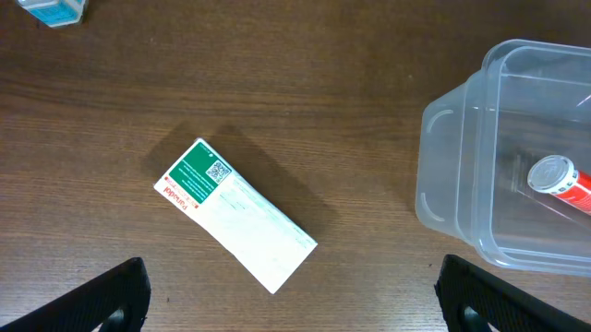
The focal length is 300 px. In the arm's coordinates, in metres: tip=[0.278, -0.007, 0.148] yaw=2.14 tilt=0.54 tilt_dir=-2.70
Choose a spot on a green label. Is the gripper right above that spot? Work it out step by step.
Green label: at (199, 171)
Going straight down, the gripper lands at: (282, 226)
Gap right in the image ≈ -0.061 m
Gap up in the image ≈ 0.039 m
Image right, in the arm's axes = (cos(yaw), sin(yaw)) = (cos(2.14), sin(2.14)) = (-0.539, 0.842)
Image up, in the arm's axes = (-sin(yaw), cos(yaw)) = (-0.842, -0.539)
Move = gap right × image right + gap up × image up = -0.061 × (-0.539, 0.842) + 0.039 × (-0.842, -0.539) = (0.000, -0.072) m
Goal = tip + move = (0.278, -0.007) + (0.000, -0.072) = (0.278, -0.079) m
Distance to move = √(0.000² + (-0.072)²) = 0.072 m
Lined up (within 0.02 m)? 0.072 ≥ 0.02, so no
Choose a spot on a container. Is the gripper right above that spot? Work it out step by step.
Container: at (512, 119)
Going straight down, the gripper lands at: (282, 226)
Gap right in the image ≈ 0.213 m
Gap up in the image ≈ 0.093 m
Image right, in the arm's axes = (cos(yaw), sin(yaw)) = (cos(2.14), sin(2.14)) = (-0.539, 0.842)
Image up, in the arm's axes = (-sin(yaw), cos(yaw)) = (-0.842, -0.539)
Move = gap right × image right + gap up × image up = 0.213 × (-0.539, 0.842) + 0.093 × (-0.842, -0.539) = (-0.193, 0.129) m
Goal = tip + move = (0.278, -0.007) + (-0.193, 0.129) = (0.085, 0.122) m
Distance to move = √((-0.193)² + 0.129²) = 0.232 m
Lined up (within 0.02 m)? 0.232 ≥ 0.02, so no
